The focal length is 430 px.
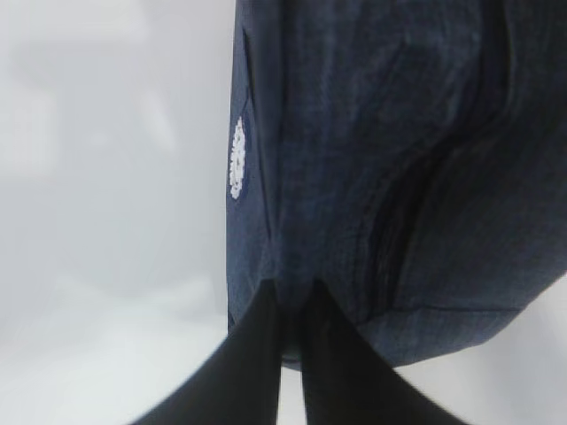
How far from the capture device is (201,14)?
293mm

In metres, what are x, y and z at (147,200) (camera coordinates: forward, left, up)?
(0.243, 0.076, -0.001)

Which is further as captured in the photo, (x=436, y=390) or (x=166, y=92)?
(x=166, y=92)

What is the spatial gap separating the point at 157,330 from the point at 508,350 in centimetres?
17.8

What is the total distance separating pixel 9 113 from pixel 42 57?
4.2 centimetres

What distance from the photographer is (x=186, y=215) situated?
24.1 centimetres

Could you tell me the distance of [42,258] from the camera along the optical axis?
22.9 centimetres

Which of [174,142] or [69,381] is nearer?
[69,381]

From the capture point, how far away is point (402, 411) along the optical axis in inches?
2.51

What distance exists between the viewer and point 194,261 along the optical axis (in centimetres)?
23.2

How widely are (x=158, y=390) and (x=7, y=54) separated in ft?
0.73

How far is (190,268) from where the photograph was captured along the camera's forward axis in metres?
0.23

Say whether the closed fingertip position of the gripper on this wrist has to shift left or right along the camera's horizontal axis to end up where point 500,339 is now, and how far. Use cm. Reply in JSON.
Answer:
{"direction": "right", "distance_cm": 10.8}

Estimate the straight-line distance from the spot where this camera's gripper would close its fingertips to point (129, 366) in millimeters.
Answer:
130

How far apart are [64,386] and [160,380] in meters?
0.04

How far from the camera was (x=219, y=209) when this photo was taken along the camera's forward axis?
0.24 m

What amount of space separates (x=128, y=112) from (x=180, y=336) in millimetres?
135

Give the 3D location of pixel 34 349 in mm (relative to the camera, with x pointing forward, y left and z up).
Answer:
(213, 121, -73)

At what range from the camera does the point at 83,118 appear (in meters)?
0.26

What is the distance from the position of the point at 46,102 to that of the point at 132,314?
14.0 cm

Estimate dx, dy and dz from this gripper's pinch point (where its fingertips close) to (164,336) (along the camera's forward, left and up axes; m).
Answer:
(0.098, 0.062, -0.037)

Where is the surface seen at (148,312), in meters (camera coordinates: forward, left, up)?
(0.222, 0.069, -0.058)

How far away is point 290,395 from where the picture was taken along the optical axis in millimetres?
211

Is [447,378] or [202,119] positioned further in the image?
[202,119]

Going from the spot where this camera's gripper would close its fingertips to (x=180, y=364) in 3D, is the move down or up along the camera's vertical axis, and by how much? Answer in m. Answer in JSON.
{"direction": "down", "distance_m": 0.049}
